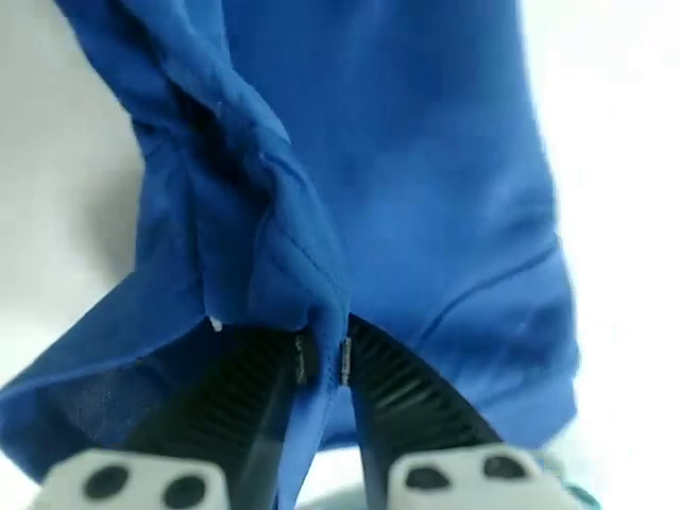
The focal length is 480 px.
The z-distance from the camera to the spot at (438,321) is 17 cm.
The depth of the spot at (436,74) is 14 cm.
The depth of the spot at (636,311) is 18 cm.
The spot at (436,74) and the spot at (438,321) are 8 cm apart.
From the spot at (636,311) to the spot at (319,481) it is 14 cm.
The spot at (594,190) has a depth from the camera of 17 cm.
